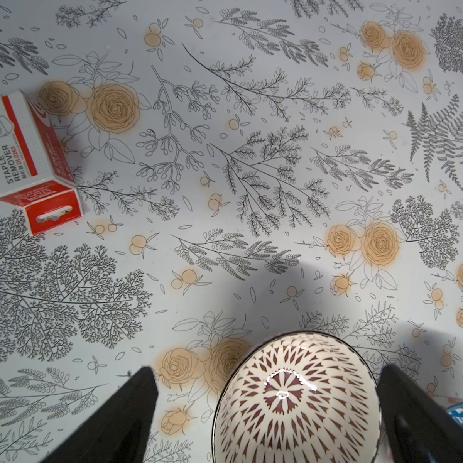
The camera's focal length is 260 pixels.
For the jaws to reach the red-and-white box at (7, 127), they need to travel 16.9 centimeters left, 6.7 centimeters up and 11.8 centimeters forward.
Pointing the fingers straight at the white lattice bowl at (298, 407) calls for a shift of 2.7 centimeters right and 12.9 centimeters down.
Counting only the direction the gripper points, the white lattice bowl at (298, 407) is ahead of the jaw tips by 6.6 centimeters.
